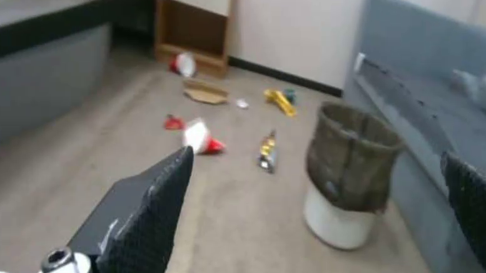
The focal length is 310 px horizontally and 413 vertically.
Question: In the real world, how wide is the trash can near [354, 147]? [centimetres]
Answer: 22.7 cm

